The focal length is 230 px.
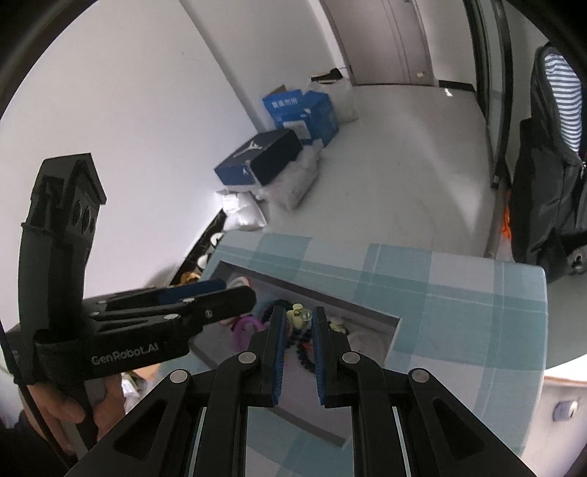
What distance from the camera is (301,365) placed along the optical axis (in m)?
0.195

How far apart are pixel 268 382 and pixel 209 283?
128 mm

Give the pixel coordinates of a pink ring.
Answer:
[243,328]

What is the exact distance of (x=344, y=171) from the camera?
1.006 m

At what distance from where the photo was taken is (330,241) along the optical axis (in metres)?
0.263

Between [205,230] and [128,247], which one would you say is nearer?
[128,247]

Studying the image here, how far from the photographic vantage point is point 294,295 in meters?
0.206

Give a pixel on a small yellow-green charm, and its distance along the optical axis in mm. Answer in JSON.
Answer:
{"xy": [299, 316], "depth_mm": 125}

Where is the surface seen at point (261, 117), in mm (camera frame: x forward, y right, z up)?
(1122, -217, 792)

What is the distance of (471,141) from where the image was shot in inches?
32.88

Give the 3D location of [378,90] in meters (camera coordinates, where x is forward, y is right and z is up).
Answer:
(1.520, 0.696, 1.442)

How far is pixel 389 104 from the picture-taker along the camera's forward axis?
129.8 centimetres

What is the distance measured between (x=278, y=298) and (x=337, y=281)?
2.51 inches

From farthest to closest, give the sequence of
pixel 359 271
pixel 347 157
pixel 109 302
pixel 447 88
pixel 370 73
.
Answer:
pixel 370 73 > pixel 447 88 > pixel 347 157 > pixel 359 271 > pixel 109 302

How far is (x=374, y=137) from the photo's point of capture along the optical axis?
43.31 inches

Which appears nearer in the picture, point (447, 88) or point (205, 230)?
point (205, 230)

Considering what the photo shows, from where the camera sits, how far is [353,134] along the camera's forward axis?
1187mm

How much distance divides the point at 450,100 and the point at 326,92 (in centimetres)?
101.8

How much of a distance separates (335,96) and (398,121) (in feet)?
1.364
